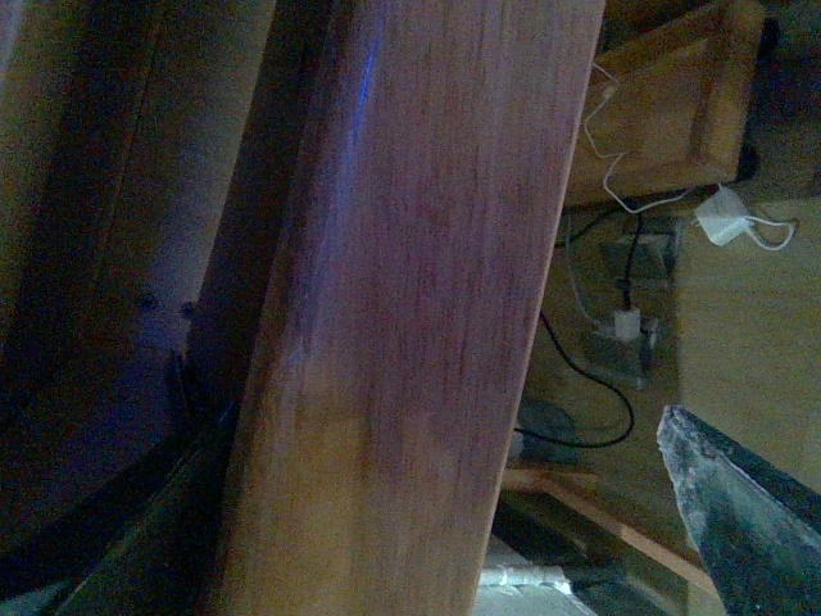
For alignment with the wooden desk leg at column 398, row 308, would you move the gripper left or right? left
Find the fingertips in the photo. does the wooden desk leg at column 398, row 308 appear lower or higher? higher
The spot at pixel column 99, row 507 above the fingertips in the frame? no
